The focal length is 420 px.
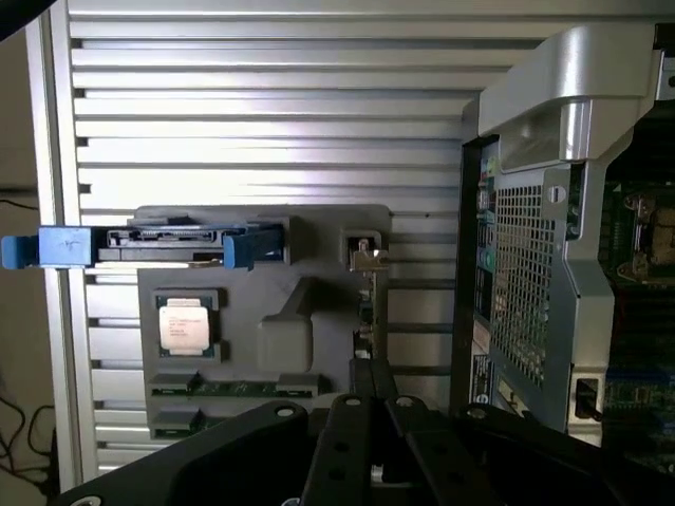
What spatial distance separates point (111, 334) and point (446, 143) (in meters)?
0.342

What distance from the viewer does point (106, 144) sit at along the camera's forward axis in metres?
0.358

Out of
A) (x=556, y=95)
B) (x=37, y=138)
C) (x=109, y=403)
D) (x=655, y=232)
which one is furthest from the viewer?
(x=109, y=403)

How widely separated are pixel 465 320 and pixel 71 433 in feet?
1.244

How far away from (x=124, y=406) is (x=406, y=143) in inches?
13.83

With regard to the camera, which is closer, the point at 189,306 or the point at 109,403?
the point at 189,306

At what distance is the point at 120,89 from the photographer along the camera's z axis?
353 mm

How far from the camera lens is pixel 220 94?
0.351m

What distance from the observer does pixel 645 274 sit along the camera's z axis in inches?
13.10

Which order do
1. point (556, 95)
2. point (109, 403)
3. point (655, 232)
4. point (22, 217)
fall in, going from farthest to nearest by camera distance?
point (22, 217), point (109, 403), point (655, 232), point (556, 95)

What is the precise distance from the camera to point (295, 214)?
35.3 centimetres

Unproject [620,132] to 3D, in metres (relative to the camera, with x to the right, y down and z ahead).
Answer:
(0.125, -0.053, 0.183)

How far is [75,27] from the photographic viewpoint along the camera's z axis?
1.139 ft

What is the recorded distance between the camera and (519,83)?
0.222 metres

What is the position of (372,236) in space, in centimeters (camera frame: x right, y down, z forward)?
(2.6, -1.3, 31.5)

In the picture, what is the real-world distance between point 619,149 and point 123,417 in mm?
434

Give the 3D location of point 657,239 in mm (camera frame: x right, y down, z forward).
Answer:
(256, -11, 329)

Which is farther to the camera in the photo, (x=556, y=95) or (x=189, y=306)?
(x=189, y=306)

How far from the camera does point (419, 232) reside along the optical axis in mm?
359

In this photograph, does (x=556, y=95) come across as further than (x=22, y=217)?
No

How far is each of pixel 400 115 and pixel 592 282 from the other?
0.212 meters

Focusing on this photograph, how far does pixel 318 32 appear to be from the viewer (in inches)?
13.40

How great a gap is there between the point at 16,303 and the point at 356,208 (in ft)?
4.885
